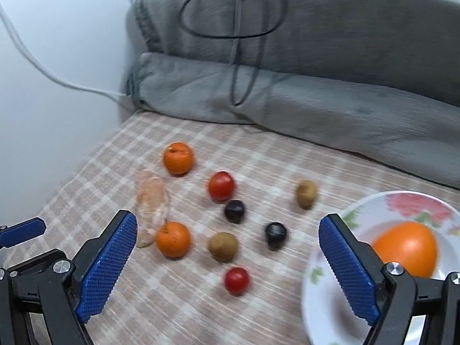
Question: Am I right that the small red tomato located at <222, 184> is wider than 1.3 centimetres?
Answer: Yes.

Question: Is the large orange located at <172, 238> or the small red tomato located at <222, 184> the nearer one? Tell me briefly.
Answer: The large orange.

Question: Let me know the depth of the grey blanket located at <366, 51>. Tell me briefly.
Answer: Somewhere near 24.4 centimetres.

